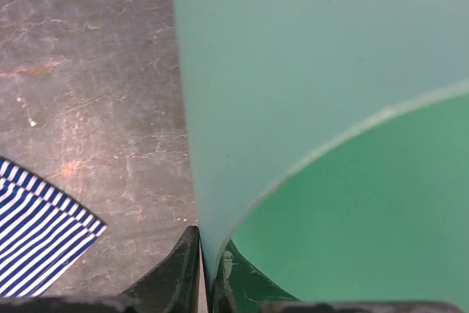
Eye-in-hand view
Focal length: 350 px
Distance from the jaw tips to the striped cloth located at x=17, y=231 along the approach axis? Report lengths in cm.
11.1cm
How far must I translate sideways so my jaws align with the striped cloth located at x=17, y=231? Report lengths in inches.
7.7in to the left
